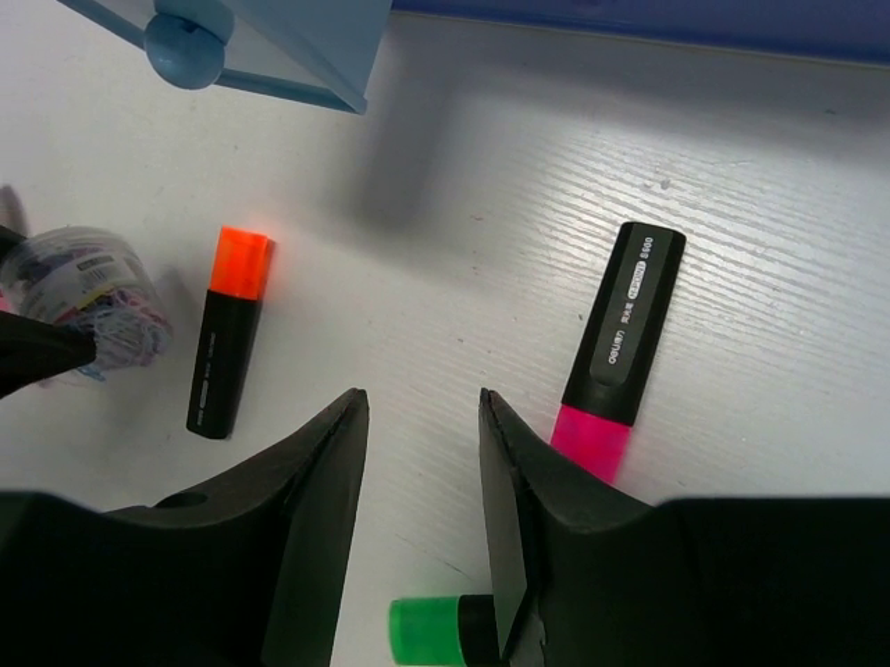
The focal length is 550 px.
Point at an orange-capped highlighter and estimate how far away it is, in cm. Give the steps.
Position in the image: (239, 277)
Opposite edges: (207, 436), (247, 233)
Apparent span = √((247 - 207)² + (436 - 233)²) = 207 px
Real span ≈ 10.2 cm
Depth = focal length × real span / apparent span = 550 × 10.2 / 207 = 27.1 cm
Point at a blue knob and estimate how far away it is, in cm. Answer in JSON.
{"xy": [187, 54], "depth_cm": 13.8}
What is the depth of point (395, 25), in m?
0.251
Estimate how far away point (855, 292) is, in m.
0.182
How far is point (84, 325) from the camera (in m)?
0.236
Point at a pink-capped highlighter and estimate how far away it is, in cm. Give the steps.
Position in the image: (613, 361)
Opposite edges: (583, 339), (651, 359)
Apparent span = √((651 - 583)² + (359 - 339)²) = 71 px
Real span ≈ 2.5 cm
Depth = focal length × real span / apparent span = 550 × 2.5 / 71 = 19.4 cm
